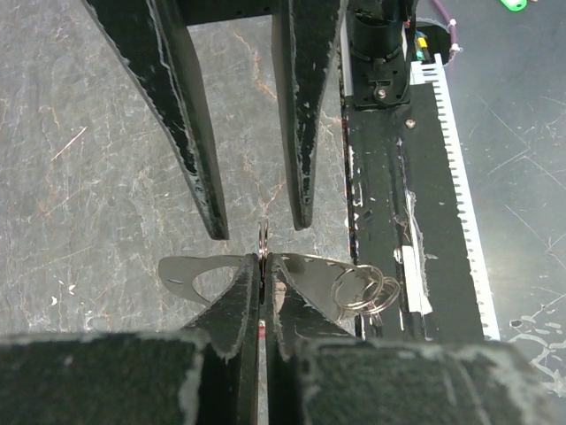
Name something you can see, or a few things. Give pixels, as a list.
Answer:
- keyring (187, 276)

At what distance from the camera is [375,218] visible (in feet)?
1.418

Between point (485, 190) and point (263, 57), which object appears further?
point (263, 57)

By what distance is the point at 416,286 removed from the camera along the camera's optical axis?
395mm

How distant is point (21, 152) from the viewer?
1.785 ft

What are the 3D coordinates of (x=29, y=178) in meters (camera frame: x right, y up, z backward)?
(-0.358, 0.048, -0.522)

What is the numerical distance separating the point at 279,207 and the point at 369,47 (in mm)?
237

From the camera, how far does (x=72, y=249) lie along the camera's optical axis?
0.467 meters

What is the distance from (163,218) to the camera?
46.8 centimetres

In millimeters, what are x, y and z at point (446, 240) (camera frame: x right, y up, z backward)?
(172, -29, -409)

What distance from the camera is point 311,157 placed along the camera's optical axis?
0.110 metres

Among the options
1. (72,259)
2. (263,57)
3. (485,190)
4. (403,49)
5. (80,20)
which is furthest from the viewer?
(80,20)

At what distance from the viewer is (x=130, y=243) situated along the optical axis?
0.459m

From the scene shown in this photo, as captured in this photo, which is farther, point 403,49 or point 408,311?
point 403,49

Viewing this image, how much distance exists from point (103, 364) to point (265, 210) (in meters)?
0.423

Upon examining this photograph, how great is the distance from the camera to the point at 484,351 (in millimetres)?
33

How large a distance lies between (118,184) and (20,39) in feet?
1.308

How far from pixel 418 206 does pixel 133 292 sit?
1.105 feet
